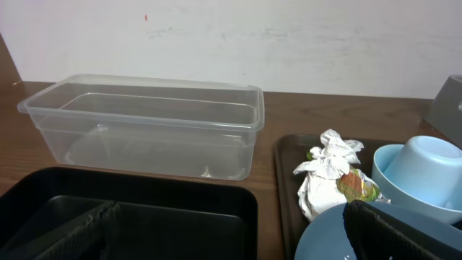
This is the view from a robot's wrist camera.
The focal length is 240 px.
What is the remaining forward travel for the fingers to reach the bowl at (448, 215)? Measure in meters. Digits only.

0.115

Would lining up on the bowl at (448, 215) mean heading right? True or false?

true

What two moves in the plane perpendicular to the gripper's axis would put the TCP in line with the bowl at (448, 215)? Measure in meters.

right 0.235, then down 0.121

